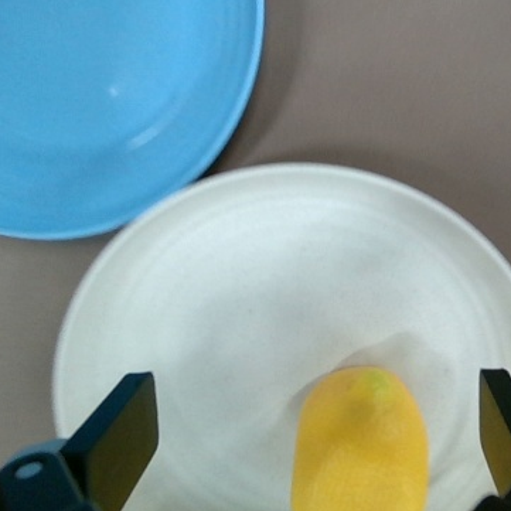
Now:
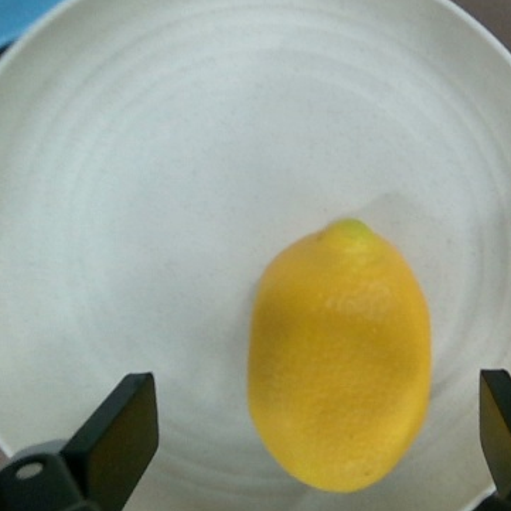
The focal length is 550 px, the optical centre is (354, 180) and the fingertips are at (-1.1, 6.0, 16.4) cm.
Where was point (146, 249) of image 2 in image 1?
[209, 366]
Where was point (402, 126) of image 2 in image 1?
[413, 284]
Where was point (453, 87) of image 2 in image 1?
[454, 261]
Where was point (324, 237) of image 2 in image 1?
[353, 386]
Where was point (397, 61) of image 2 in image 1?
[410, 237]
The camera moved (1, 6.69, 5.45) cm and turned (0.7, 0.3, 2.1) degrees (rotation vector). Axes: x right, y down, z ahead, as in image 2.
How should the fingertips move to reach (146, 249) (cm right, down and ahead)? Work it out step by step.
In image 1: (209, 366)
Lens distortion: small
With the camera's turn undone = (209, 366) rotated by (-0.7, -0.3, -2.1) degrees = (212, 379)
Parallax in y = 379 − 249 = 130 px
Pixels from centre = 379 − 180 = 199 px
Depth = (focal length × move down − pixels from centre × move ahead) ÷ parallax = (550 × 6.69 − 199 × 5.45) ÷ 130 = (3679.5 − 1084.55) ÷ 130 = 2594.95 ÷ 130 = 20.0 cm
Right of the camera = (x − centre x) × depth ÷ focal length = (146 − 354) × 20.0 ÷ 550 = -7.6 cm
Down from the camera = (y − centre y) × depth ÷ focal length = (249 − 180) × 20.0 ÷ 550 = 2.5 cm
From the fingertips = (right, down, depth) − fingertips = (-7.6, 2.5, 20.0) − (-1.1, 6.0, 16.4) = (-6.5, -3.5, 3.6) cm
Would the fingertips close on that exact spot? no
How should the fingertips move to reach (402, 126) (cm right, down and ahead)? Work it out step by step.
In image 1: (413, 284)
Lens distortion: small
With the camera's turn undone = (413, 284) rotated by (-0.7, -0.3, -2.1) degrees = (414, 289)
Parallax in y = 289 − 126 = 163 px
Pixels from centre = 289 − 180 = 109 px
Depth = (focal length × move down − pixels from centre × move ahead) ÷ parallax = (550 × 6.69 − 109 × 5.45) ÷ 163 = (3679.5 − 594.05) ÷ 163 = 3085.45 ÷ 163 = 18.9 cm
Right of the camera = (x − centre x) × depth ÷ focal length = (402 − 354) × 18.9 ÷ 550 = 1.6 cm
Down from the camera = (y − centre y) × depth ÷ focal length = (126 − 180) × 18.9 ÷ 550 = -1.9 cm
From the fingertips = (right, down, depth) − fingertips = (1.6, -1.9, 18.9) − (-1.1, 6.0, 16.4) = (2.7, -7.9, 2.5) cm
Would the fingertips close on that exact spot? no
